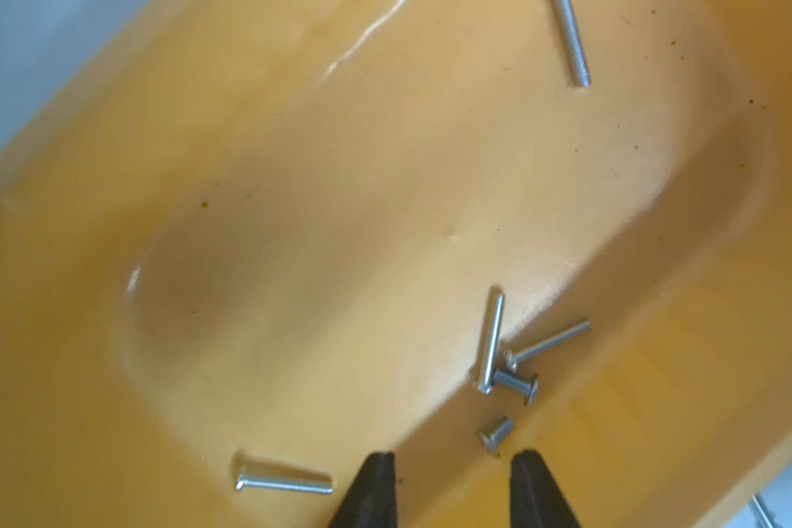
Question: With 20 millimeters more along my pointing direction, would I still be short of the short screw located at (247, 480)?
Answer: yes

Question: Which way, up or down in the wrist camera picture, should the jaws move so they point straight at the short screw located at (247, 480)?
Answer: down

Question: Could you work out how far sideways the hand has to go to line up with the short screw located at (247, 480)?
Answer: 73 millimeters to the left

